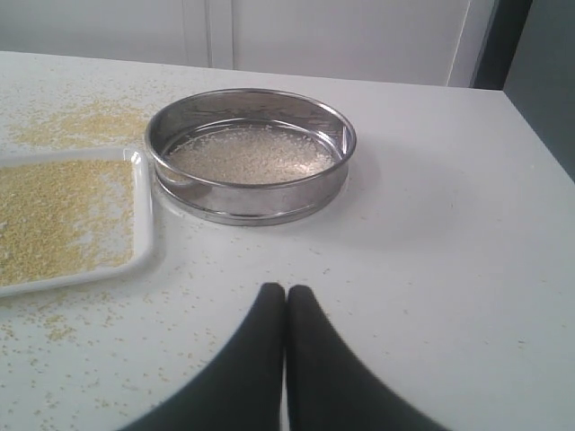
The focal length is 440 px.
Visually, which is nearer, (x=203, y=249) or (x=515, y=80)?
(x=203, y=249)

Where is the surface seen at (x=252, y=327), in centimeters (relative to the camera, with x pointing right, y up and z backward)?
(-0.7, -2.7, -9.1)

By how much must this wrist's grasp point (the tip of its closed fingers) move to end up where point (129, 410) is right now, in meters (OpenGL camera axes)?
(-0.091, -0.094, -0.142)

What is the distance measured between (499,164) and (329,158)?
19.3 cm

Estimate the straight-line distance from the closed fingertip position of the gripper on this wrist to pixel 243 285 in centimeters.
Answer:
23.0

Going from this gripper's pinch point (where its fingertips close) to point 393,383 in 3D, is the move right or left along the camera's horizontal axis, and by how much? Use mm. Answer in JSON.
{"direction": "right", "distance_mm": 68}

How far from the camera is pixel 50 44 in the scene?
1037 mm

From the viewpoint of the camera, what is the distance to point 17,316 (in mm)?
312

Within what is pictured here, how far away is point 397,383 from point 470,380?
0.157ft

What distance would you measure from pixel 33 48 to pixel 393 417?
3.983 ft

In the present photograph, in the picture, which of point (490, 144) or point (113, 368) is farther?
point (490, 144)

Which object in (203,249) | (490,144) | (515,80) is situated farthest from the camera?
(515,80)

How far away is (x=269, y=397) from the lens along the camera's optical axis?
68 mm

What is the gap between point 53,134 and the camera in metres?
0.52

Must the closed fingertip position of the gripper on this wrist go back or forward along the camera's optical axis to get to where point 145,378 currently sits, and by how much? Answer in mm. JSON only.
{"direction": "forward", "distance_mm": 159}

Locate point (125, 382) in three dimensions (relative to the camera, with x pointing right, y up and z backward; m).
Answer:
(-0.099, -0.115, -0.276)

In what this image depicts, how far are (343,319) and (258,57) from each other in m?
0.83

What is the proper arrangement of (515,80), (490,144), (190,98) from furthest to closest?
(515,80), (490,144), (190,98)

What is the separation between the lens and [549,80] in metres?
0.85

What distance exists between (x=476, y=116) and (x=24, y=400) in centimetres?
58.5

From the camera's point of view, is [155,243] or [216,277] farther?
[155,243]

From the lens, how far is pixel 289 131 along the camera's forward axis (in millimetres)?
536

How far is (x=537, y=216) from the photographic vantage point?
0.43 metres

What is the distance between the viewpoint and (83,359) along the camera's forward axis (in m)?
0.29

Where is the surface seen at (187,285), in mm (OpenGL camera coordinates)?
(-76, -68, -342)

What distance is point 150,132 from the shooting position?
438mm

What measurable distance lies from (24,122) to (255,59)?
60.0 centimetres
